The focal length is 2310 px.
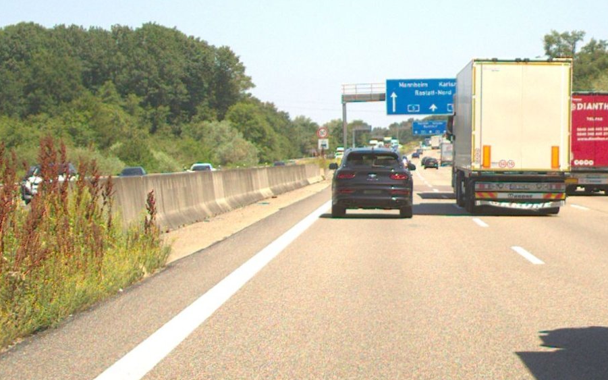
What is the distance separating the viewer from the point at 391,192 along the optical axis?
54.3 m

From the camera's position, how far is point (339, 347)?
17.8 metres

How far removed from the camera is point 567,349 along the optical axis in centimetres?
1766

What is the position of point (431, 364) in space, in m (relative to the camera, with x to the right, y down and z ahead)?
(0.91, 1.24, 16.47)

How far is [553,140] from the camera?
57854 mm

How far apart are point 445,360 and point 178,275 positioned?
11.2 metres

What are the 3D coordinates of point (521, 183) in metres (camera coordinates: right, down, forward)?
(5.50, -0.17, 58.18)

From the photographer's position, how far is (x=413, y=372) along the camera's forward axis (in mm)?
15823

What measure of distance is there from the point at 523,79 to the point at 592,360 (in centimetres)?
4137

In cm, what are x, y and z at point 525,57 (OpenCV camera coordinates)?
(555, -330, 5787)

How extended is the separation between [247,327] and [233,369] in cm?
369

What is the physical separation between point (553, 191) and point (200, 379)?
43.3 meters

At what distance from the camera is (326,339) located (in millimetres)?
18653

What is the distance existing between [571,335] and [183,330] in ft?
10.6

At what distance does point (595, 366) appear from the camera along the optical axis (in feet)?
53.8

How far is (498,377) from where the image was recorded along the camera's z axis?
50.9 ft

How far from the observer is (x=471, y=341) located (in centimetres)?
1858
